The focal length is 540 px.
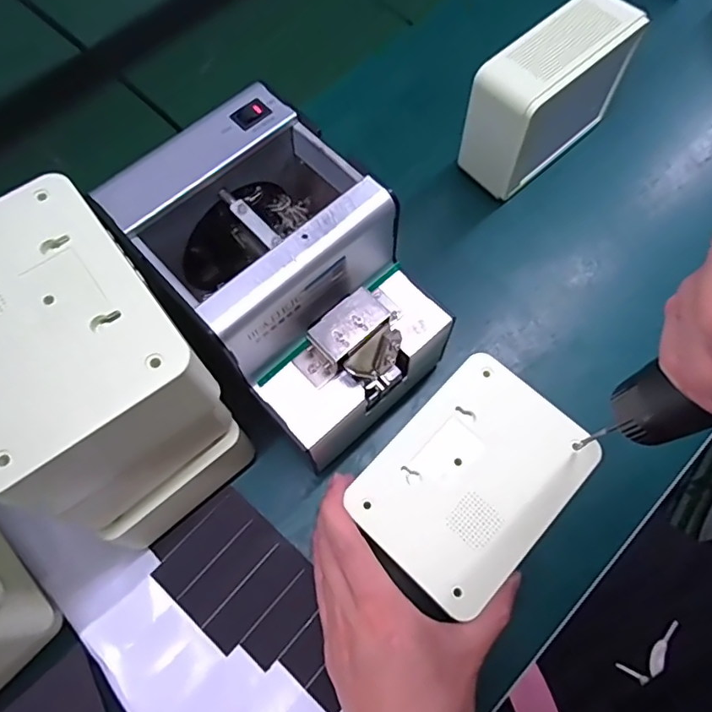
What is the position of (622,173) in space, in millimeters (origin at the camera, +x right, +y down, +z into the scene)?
(242, -166, 491)

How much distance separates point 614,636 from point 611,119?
1.531 feet

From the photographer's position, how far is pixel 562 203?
47.8 cm

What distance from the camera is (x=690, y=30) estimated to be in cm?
55.5

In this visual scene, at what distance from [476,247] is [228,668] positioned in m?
0.359

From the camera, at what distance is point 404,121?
51.6 centimetres

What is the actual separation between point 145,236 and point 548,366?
11.70 inches

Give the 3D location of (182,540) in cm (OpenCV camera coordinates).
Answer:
(-12.0, 12.7, 37.2)

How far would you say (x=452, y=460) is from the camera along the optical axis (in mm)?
336

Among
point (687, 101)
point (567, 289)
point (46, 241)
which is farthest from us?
point (687, 101)

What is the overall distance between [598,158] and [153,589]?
0.507 meters

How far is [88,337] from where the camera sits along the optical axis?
0.245m

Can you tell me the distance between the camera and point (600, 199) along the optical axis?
48.2cm

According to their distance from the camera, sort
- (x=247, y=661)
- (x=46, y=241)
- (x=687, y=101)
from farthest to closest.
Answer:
1. (x=687, y=101)
2. (x=247, y=661)
3. (x=46, y=241)

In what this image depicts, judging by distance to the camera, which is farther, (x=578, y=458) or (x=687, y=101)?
(x=687, y=101)

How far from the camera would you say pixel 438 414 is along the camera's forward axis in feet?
1.139

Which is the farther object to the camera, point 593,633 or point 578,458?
point 593,633

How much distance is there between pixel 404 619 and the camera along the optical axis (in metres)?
0.294

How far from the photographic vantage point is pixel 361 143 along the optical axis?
50.2 cm

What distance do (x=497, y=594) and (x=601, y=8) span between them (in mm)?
422

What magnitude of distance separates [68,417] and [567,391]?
1.097 ft

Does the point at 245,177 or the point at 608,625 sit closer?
the point at 245,177

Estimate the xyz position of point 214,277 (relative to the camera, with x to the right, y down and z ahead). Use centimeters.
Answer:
(-9.7, -5.4, 37.3)
